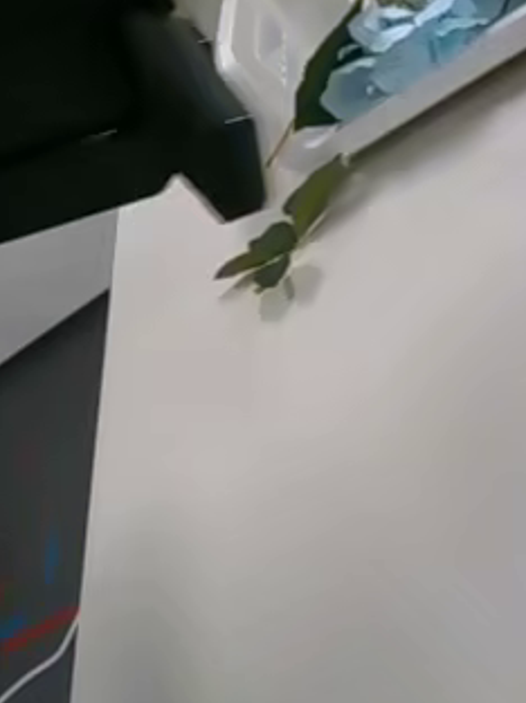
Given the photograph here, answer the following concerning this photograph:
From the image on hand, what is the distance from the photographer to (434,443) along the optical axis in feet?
1.35

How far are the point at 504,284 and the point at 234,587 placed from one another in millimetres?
201

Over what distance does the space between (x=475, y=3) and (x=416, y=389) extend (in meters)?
0.27

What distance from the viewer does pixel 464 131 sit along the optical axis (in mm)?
582

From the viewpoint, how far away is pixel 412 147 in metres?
0.61

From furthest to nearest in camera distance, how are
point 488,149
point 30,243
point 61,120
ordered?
point 30,243 → point 488,149 → point 61,120

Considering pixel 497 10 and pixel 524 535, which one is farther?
pixel 497 10

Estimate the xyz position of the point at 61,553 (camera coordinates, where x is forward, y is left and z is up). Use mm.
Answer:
(1948, 443, -443)

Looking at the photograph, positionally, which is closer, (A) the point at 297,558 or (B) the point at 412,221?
(A) the point at 297,558

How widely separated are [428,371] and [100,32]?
291 mm

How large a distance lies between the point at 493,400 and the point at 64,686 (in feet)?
4.70

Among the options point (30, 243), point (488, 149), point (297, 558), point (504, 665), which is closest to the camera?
point (504, 665)

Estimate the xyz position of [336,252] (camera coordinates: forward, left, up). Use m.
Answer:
(0.579, -0.047, 0.065)

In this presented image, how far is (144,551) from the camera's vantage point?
0.49 m

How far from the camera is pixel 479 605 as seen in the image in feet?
1.13

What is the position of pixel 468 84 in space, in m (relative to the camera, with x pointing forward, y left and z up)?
(0.620, -0.143, 0.187)

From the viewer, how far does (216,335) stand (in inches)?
23.63

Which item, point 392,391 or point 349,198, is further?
point 349,198

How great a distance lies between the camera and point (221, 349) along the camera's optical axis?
1.925 ft

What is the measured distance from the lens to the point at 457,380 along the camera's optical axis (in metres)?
0.43

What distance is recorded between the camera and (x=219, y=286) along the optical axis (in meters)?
0.65

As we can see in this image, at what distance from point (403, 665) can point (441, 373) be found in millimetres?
147

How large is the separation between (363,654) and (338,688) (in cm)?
1.6
